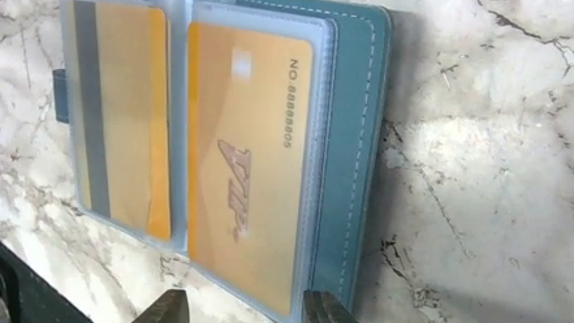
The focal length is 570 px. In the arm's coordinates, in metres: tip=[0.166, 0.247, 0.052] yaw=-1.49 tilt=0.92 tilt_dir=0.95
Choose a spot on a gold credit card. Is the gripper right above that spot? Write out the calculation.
Gold credit card: at (246, 64)
Spot straight below the gripper: (315, 271)
Error right in the picture ≈ -0.025 m
Error up in the picture ≈ 0.059 m
Picture right, in the arm's axes = (cos(yaw), sin(yaw)) = (cos(-1.49), sin(-1.49)) = (0.081, -0.997)
Picture up, in the arm's axes = (-sin(yaw), cos(yaw)) = (0.997, 0.081)
Move = error right × picture right + error up × picture up = -0.025 × (0.081, -0.997) + 0.059 × (0.997, 0.081) = (0.057, 0.030) m
Target = tip + move = (0.166, 0.247) + (0.057, 0.030) = (0.223, 0.277) m
Length of the move = √(0.057² + 0.030²) = 0.064 m
Lined up (within 0.02 m)? 0.064 ≥ 0.02, so no
